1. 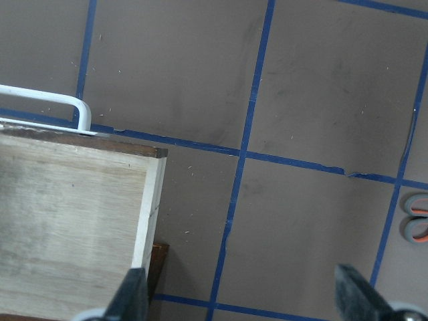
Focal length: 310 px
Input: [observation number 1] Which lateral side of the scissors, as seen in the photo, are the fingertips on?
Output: Left.
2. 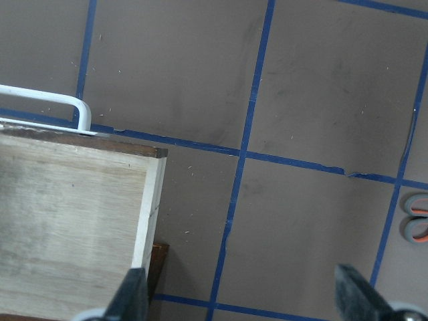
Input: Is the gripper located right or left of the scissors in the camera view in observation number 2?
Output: Left.
